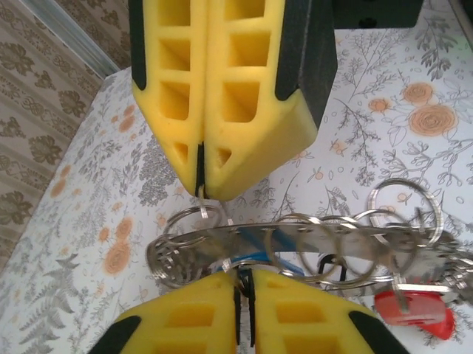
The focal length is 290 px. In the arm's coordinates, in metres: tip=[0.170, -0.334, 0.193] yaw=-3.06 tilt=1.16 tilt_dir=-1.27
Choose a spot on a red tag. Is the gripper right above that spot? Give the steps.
Red tag: pixel (427, 309)
Going straight down, the gripper lands at: (348, 346)
Gap right in the picture ≈ 0.057 m
Gap up in the picture ≈ 0.009 m
Picture right, in the arm's axes = (cos(yaw), sin(yaw)) = (cos(-3.06), sin(-3.06)) = (-0.997, -0.082)
Picture up, in the arm's axes = (-sin(yaw), cos(yaw)) = (0.082, -0.997)
Move = gap right × picture right + gap up × picture up = 0.057 × (-0.997, -0.082) + 0.009 × (0.082, -0.997) = (-0.056, -0.014) m
New position = tip + move = (0.170, -0.334) + (-0.056, -0.014) = (0.114, -0.348) m
Distance to move = √((-0.056)² + (-0.014)²) = 0.058 m
Lined up (within 0.02 m)? 0.058 ≥ 0.02, so no
